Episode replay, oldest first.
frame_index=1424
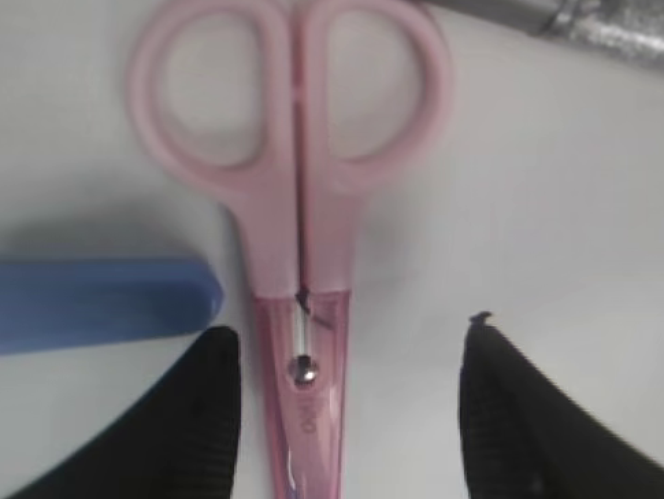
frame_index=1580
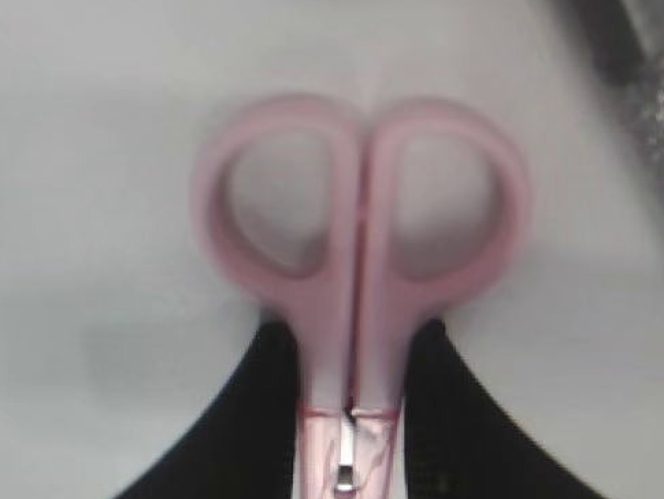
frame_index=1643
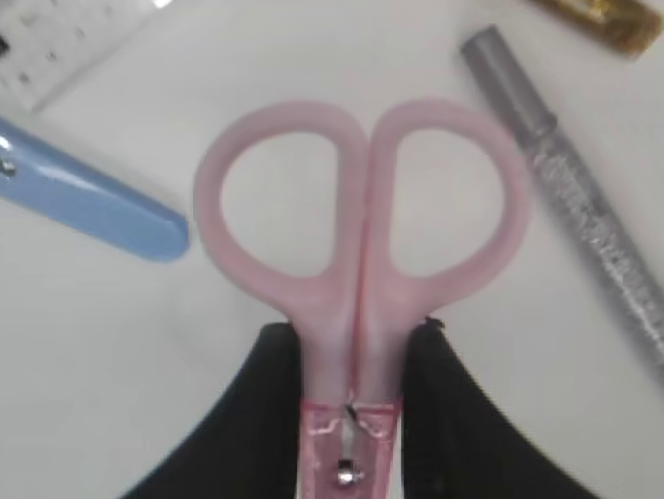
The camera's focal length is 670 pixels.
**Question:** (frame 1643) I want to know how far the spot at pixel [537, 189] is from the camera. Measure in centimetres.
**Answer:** 19.8

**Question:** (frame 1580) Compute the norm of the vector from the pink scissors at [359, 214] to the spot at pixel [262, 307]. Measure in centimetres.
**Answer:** 2.2

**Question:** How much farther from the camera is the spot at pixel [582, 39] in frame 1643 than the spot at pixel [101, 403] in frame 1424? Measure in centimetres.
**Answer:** 5.3

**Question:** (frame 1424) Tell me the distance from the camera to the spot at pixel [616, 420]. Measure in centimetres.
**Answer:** 16.1

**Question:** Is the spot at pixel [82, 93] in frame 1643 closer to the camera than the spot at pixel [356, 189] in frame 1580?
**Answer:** no

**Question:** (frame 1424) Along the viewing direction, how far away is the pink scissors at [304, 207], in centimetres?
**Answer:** 12.2

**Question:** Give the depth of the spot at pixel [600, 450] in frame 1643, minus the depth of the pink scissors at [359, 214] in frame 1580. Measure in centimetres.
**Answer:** 11.3

